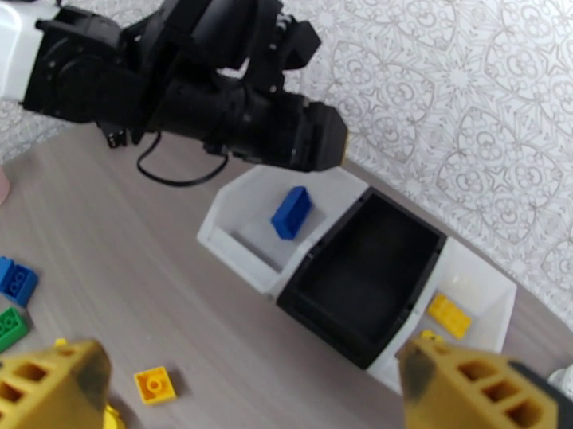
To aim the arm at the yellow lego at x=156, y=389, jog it 10.1 centimetres left and 20.3 centimetres down.
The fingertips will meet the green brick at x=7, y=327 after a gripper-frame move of 29.6 centimetres left, 17.5 centimetres down and 11.9 centimetres forward.
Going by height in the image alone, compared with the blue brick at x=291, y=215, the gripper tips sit lower.
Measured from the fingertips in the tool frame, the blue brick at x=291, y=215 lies 4.0 centimetres right, 12.7 centimetres down and 31.0 centimetres forward.
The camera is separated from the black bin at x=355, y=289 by 38.2 centimetres.
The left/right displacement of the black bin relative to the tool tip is 11.7 centimetres right.
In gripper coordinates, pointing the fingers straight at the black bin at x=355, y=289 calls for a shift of 11.7 centimetres right and 18.7 centimetres down.
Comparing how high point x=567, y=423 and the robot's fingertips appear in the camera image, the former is lower.
